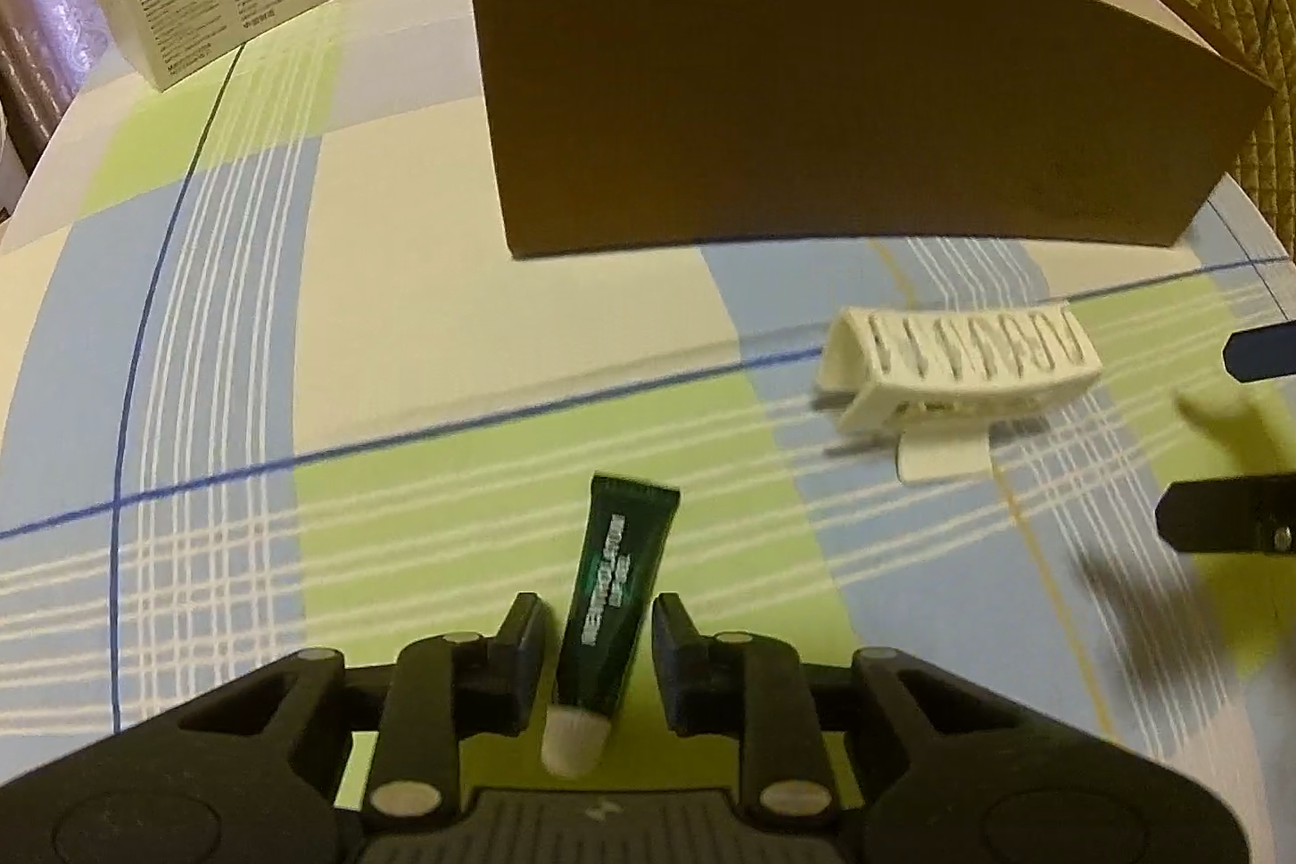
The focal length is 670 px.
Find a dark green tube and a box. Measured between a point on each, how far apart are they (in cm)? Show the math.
Dark green tube: at (630, 515), depth ~ 16.8 cm
Box: at (704, 56), depth ~ 15.8 cm
Gap across the image ~ 12.6 cm
Depth gap = 16.8 - 15.8 = 1.0 cm
Distance = sqrt(gap across the image**2 + depth gap**2) = sqrt(12.6**2 + 1.0**2) = 12.6 cm
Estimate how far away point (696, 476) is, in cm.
18.8
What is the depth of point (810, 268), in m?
0.224
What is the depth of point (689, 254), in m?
0.226
